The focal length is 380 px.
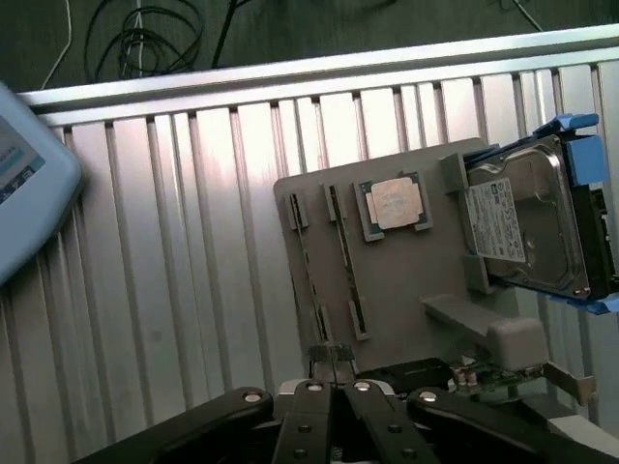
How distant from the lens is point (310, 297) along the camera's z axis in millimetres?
360

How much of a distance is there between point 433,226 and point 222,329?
225mm

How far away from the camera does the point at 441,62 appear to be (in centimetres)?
37.2

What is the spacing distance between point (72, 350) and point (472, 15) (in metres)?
1.375

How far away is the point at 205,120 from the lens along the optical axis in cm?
36.6

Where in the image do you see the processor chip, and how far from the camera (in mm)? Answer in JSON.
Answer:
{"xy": [394, 203], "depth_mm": 348}

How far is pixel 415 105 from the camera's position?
0.370 m

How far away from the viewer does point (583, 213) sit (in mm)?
218

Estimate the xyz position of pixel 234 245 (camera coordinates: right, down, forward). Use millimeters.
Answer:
(-71, 8, 367)

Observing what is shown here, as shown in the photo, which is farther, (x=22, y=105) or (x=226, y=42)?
(x=226, y=42)

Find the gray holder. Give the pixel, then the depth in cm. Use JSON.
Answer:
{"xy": [406, 280], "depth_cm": 36.3}

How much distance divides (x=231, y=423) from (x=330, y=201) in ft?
0.862

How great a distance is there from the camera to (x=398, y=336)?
1.189 ft

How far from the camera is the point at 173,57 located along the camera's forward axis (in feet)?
3.920

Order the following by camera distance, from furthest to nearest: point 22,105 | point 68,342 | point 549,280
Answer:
point 68,342 → point 22,105 → point 549,280

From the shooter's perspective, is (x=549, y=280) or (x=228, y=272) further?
(x=228, y=272)

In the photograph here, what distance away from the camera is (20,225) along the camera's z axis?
12.80 inches

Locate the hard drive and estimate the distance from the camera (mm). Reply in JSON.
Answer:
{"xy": [527, 217], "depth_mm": 255}

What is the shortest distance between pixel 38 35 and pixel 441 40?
50.22 inches

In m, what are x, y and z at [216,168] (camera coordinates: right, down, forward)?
(-0.089, -0.066, 0.366)
